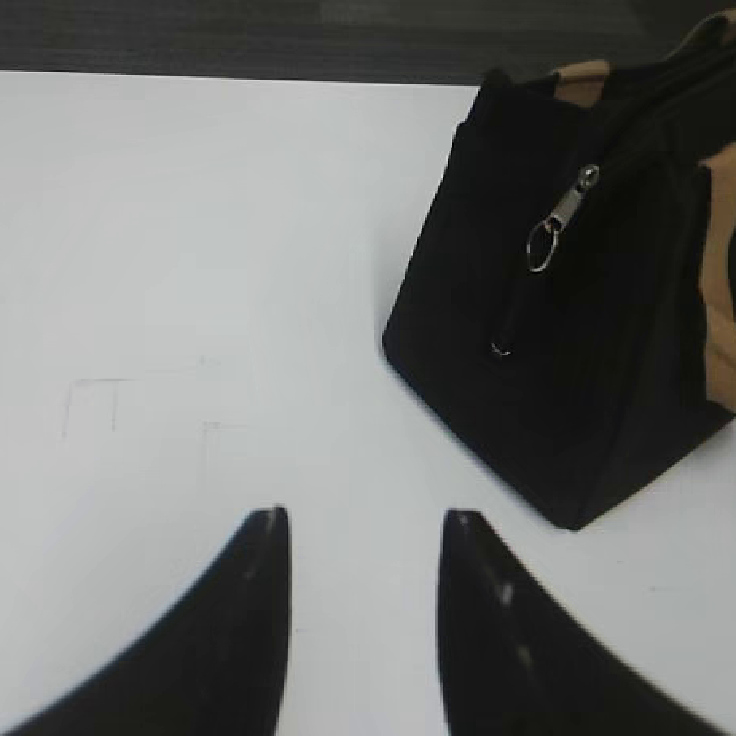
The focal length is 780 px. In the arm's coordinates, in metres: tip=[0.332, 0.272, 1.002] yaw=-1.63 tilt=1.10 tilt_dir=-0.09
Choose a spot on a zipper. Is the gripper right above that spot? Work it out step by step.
Zipper: at (582, 177)
Where the gripper would land: below the image
Error right in the image ≈ 0.085 m
Error up in the image ≈ 0.188 m
Image right, in the arm's axes = (cos(yaw), sin(yaw)) = (cos(-1.63), sin(-1.63)) = (-0.059, -0.998)
Image up, in the arm's axes = (-sin(yaw), cos(yaw)) = (0.998, -0.059)
Move = error right × image right + error up × image up = 0.085 × (-0.059, -0.998) + 0.188 × (0.998, -0.059) = (0.183, -0.096) m
Target = tip + move = (0.332, 0.272) + (0.183, -0.096) = (0.515, 0.176) m
Distance to move = √(0.183² + (-0.096)²) = 0.207 m
Lined up (within 0.02 m)? 0.207 ≥ 0.02, so no
